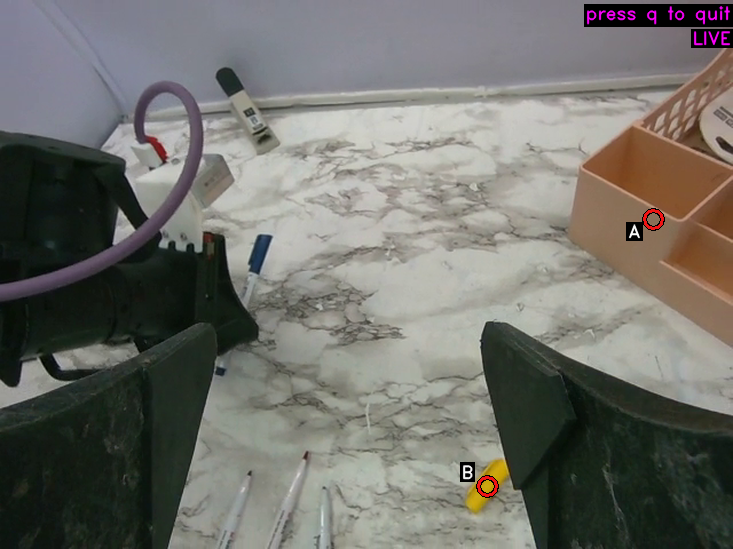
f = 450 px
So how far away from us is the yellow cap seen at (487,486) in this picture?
That's 30.9cm.
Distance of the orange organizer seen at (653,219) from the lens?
It's roughly 31.4cm from the lens.
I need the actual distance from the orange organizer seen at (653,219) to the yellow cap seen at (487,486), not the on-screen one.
Roughly 22.0cm in a straight line.
